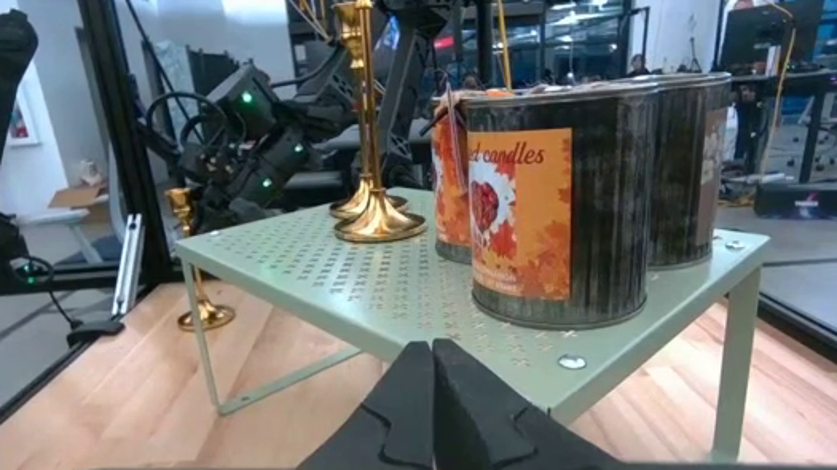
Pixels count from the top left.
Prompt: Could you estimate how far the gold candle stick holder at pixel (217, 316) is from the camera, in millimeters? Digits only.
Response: 629

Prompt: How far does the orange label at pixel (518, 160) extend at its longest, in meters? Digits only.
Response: 0.057

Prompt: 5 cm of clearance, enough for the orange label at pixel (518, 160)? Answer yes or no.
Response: yes

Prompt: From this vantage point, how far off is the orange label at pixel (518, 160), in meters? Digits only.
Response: 0.171

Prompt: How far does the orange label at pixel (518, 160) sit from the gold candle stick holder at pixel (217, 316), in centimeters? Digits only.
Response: 52.9

